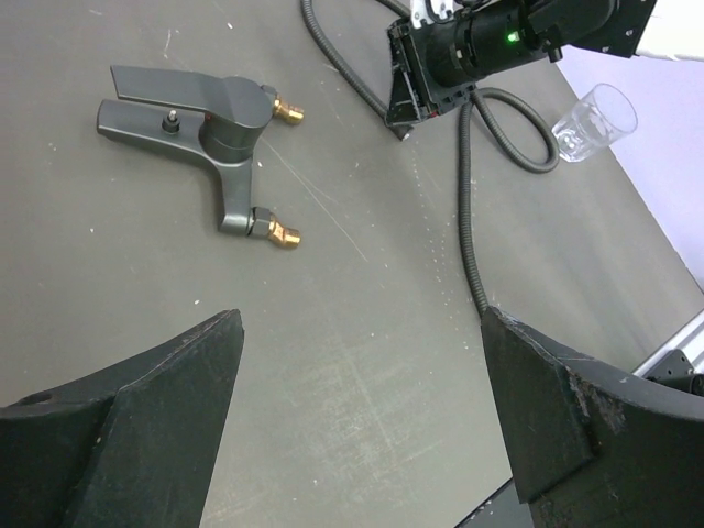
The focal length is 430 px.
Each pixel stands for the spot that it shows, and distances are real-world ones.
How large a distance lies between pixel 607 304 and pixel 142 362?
2.029ft

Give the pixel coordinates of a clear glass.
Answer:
(594, 120)

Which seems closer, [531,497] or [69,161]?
[531,497]

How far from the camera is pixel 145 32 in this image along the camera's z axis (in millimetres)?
453

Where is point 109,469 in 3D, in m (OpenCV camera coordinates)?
(-0.045, 0.037, 0.076)

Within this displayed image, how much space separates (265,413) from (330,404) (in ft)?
0.19

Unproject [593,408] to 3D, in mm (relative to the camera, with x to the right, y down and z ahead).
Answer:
(40, 24, 71)

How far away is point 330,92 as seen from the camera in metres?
0.52

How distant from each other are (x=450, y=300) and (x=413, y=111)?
8.29 inches

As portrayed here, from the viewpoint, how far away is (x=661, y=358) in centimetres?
57.7

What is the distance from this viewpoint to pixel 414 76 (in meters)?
0.43

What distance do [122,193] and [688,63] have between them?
30.90 inches

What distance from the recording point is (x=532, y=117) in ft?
2.12

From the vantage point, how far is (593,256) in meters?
0.60

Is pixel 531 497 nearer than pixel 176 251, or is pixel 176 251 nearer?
pixel 531 497

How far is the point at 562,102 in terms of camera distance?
2.320ft

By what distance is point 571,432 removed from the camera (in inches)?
3.10

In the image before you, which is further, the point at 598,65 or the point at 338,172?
the point at 598,65
